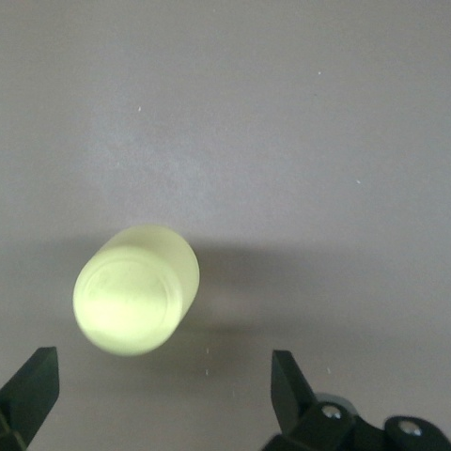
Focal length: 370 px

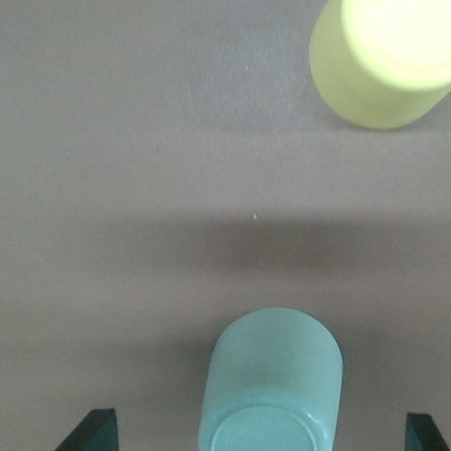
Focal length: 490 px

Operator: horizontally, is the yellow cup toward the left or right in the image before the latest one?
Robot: left
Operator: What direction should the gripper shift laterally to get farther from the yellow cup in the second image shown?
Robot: left
